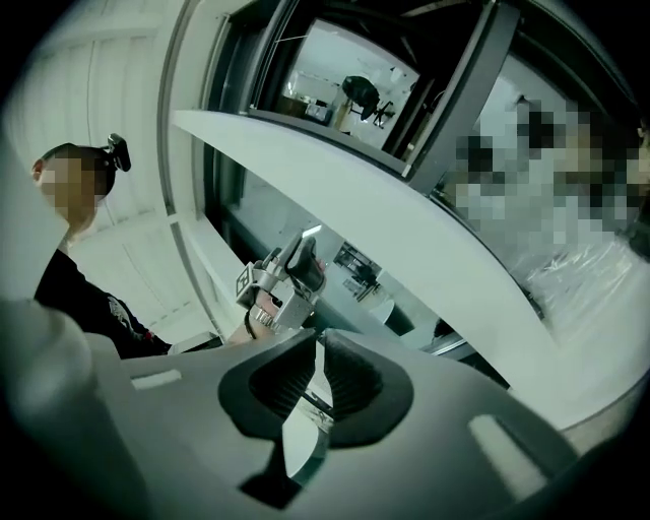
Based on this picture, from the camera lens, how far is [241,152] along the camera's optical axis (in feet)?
0.81

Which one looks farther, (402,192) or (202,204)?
(202,204)

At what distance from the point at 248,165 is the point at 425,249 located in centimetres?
31.8

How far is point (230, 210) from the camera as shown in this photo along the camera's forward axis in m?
1.26

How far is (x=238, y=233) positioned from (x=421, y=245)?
1.48 metres

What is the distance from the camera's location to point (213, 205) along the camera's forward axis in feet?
3.95

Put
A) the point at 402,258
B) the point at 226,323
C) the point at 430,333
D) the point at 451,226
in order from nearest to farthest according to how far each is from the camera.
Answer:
1. the point at 451,226
2. the point at 402,258
3. the point at 430,333
4. the point at 226,323

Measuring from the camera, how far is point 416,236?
14.5 cm

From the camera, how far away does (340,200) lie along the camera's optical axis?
18.0cm

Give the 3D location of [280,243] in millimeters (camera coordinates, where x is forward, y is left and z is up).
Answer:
(1206, 343, 100)

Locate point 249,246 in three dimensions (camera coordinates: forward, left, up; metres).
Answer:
(1.270, 0.651, 0.082)

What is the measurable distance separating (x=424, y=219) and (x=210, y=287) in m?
2.48

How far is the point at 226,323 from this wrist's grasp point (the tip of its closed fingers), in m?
2.57

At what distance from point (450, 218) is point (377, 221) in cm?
7.7

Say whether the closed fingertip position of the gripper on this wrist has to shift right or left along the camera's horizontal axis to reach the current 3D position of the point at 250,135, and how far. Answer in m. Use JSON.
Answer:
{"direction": "left", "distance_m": 0.123}

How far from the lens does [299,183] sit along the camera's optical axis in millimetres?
204

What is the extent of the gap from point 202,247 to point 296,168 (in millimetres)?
1078

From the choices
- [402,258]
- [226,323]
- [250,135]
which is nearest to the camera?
[402,258]

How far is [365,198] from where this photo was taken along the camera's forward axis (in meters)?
0.16

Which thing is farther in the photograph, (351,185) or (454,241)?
(351,185)

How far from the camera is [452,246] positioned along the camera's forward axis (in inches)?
4.97

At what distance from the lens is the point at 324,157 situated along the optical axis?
0.548ft

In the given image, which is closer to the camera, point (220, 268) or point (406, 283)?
point (406, 283)

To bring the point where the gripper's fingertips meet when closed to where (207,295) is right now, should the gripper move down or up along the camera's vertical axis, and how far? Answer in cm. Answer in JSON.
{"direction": "down", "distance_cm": 53.8}

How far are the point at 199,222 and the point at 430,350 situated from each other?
174.6cm

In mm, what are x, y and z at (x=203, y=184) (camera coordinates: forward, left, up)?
(1009, 989, 590)

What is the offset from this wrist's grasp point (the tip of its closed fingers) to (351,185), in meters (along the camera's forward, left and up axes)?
(0.057, -0.039, 0.133)
